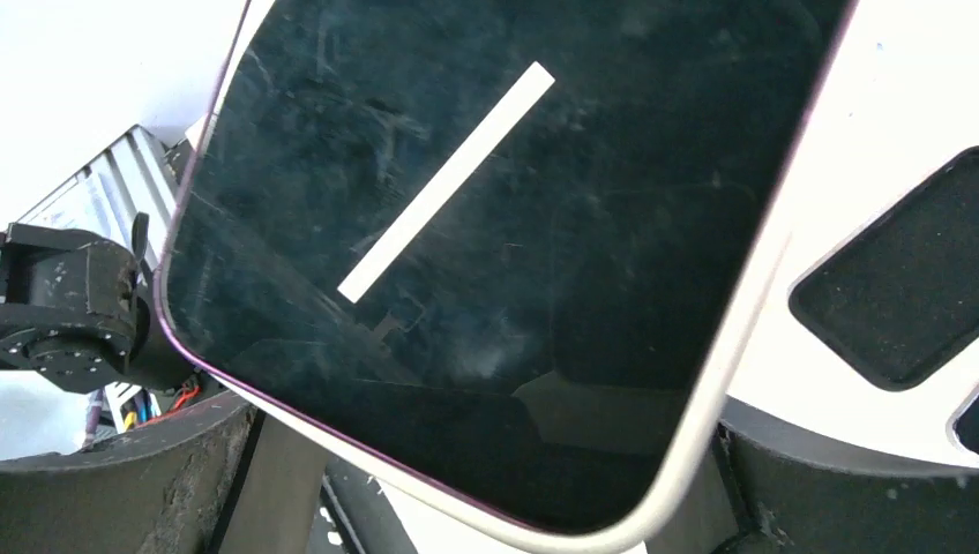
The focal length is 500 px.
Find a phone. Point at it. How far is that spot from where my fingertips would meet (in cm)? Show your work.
Where the fingertips would meet: pixel (476, 349), depth ~ 14.9 cm
Phone: pixel (477, 193), depth ~ 5.8 cm
Forward = object depth - fingertip depth = 5.8 - 14.9 = -9.1 cm
Right of the fingertips ~ 0.3 cm
Down from the fingertips ~ -3.1 cm
Distance = sqrt(forward**2 + right**2 + down**2) = sqrt((-9.1)**2 + 0.3**2 + (-3.1)**2) = 9.6 cm
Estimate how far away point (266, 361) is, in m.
0.064
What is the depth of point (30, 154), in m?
0.514
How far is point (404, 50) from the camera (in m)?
0.060
